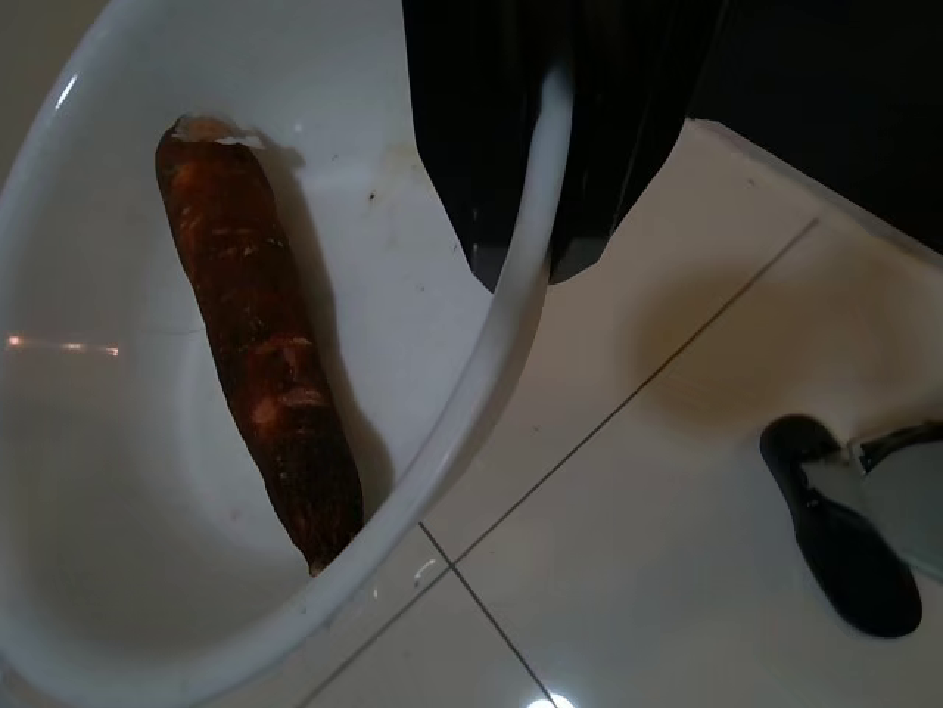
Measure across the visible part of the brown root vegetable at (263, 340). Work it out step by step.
Actual span ≈ 2.3 cm
Edge pixels: (214, 357), (311, 325)
Apparent span = √((311 − 214)² + (357 − 325)²) = 102 px
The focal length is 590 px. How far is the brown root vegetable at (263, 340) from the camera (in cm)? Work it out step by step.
Distance from the camera = focal length × actual span / apparent span = 590 × 2.3 / 102 = 13.3 cm
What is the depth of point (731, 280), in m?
0.66
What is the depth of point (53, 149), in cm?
16.2
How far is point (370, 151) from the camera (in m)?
0.15
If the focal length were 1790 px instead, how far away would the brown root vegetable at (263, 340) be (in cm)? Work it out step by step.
Distance from the camera = focal length × actual span / apparent span = 1790 × 2.3 / 102 = 40.4 cm
